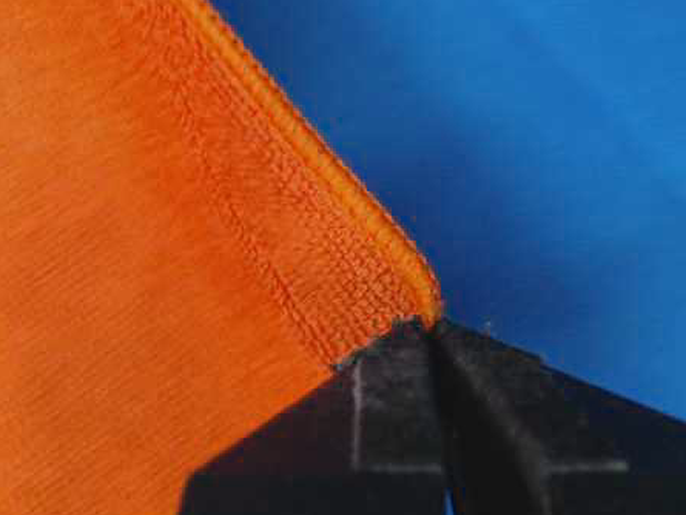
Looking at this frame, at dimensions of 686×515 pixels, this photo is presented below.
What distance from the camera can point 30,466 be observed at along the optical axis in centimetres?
18.9

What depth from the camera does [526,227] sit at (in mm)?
205

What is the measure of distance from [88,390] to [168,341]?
18 millimetres

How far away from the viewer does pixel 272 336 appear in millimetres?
194

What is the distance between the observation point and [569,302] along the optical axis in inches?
7.92

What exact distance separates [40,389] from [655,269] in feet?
0.406

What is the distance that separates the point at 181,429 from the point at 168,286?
28 millimetres

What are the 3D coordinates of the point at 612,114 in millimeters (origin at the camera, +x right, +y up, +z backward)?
(56, 29, -209)

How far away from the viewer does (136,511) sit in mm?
188

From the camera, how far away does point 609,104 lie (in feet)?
0.688

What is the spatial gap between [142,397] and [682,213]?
0.114m

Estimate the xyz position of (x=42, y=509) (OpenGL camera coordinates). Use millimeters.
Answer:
(-57, -48, -188)

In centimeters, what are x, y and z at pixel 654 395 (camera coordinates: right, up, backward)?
(6.1, -2.7, -19.7)

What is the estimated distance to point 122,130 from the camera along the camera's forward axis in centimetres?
20.2

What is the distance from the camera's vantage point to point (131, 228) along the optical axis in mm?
198

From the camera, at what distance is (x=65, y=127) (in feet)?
0.664

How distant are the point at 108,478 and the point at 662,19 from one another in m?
0.147

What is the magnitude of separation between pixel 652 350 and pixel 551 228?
31 millimetres
